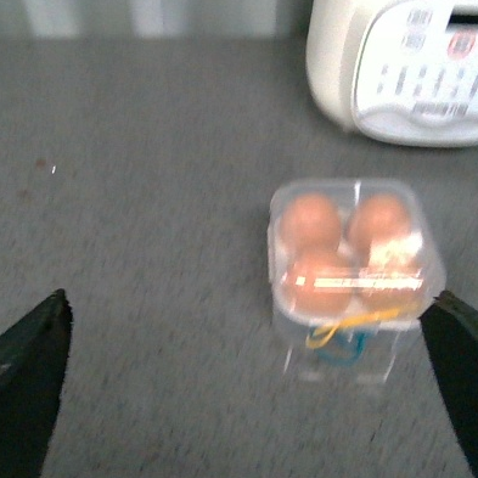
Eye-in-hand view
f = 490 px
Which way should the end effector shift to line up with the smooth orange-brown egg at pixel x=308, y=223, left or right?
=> The smooth orange-brown egg at pixel x=308, y=223 is positioned to the gripper's right.
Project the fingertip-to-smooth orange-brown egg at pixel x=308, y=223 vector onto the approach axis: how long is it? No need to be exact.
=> The axial distance from the jaws to the smooth orange-brown egg at pixel x=308, y=223 is 19 cm.
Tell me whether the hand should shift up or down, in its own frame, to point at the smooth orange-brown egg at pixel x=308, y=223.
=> For pointing at the smooth orange-brown egg at pixel x=308, y=223, the required vertical shift in the gripper frame is down.
